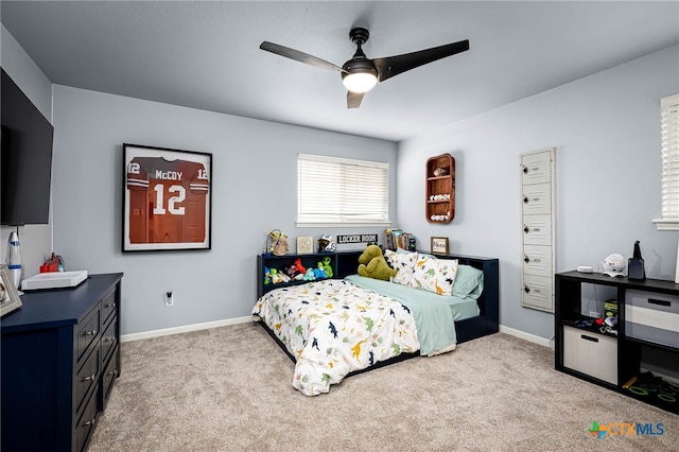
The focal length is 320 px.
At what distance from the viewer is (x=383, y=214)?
16.9 feet

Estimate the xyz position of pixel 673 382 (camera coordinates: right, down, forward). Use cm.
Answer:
(254, 119, 240)

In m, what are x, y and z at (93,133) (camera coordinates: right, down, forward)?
(-2.50, -0.94, 3.21)

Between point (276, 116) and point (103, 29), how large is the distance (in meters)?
1.92

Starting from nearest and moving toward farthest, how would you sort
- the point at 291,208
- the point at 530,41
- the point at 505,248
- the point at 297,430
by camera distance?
the point at 297,430 → the point at 530,41 → the point at 505,248 → the point at 291,208

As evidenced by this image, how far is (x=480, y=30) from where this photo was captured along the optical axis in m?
2.19

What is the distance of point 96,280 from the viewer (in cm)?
233

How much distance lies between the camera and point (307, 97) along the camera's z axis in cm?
330

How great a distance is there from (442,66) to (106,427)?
3.56 meters

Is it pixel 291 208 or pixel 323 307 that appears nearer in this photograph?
pixel 323 307

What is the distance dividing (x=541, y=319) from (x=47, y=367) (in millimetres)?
3873

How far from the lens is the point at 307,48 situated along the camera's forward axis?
2387 millimetres

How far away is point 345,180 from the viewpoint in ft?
15.6

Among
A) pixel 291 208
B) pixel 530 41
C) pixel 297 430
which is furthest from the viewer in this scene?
pixel 291 208

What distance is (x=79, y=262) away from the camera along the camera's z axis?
3143mm

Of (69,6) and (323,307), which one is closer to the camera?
(69,6)

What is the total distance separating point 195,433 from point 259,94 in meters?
2.94

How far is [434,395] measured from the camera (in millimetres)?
2297

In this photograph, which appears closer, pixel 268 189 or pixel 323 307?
pixel 323 307

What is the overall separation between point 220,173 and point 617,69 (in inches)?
160

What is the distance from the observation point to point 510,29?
2174 mm

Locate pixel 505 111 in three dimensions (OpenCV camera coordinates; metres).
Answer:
(1.90, -1.30, 3.60)

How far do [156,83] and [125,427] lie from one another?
2.84 m
